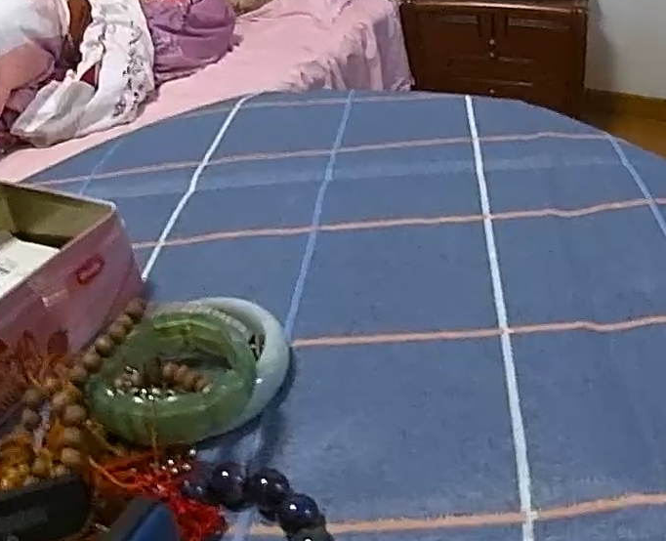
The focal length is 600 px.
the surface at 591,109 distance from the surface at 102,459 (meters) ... 2.116
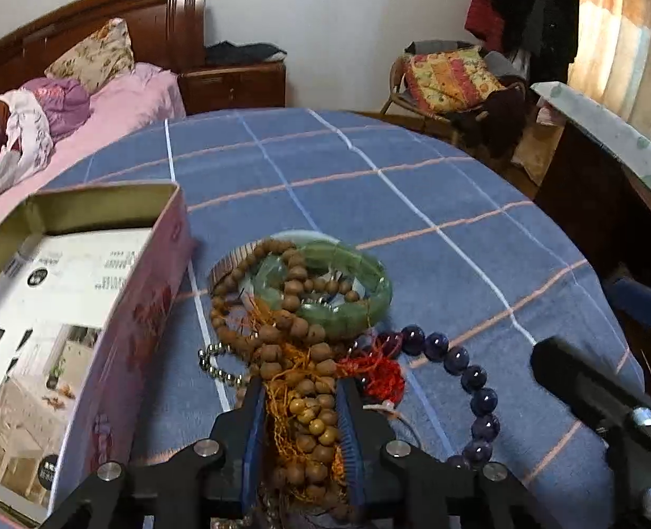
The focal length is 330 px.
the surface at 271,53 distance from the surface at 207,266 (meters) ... 1.731
